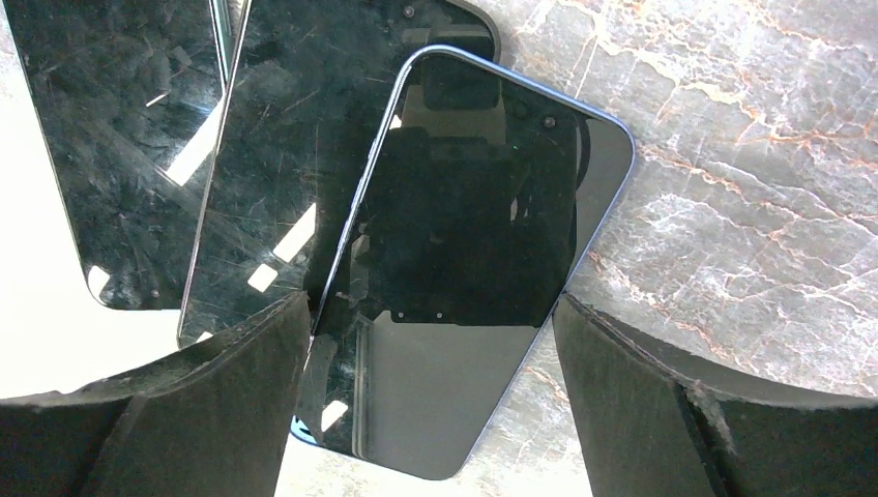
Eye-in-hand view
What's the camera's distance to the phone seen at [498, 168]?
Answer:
5 inches
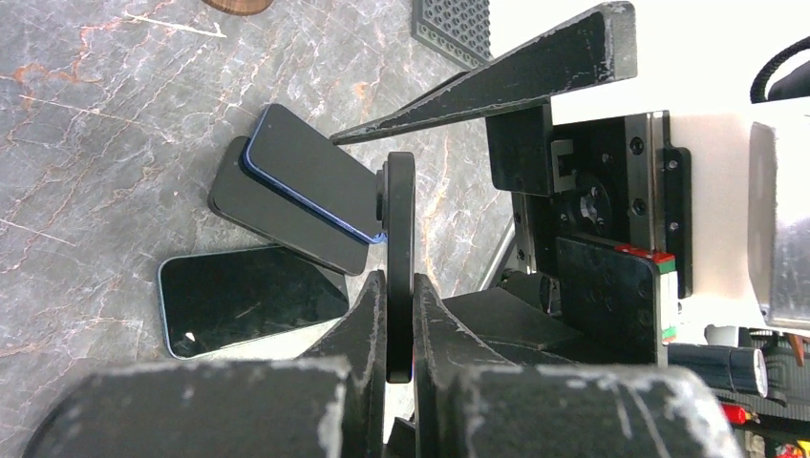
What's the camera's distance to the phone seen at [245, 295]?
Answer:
12 inches
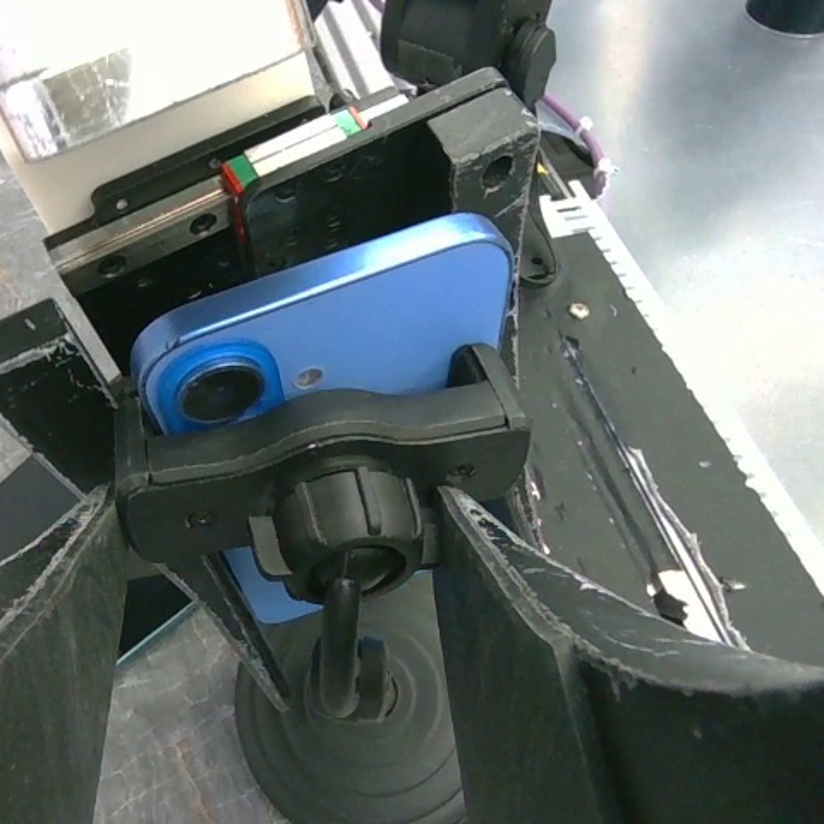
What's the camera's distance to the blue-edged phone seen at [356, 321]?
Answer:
5 inches
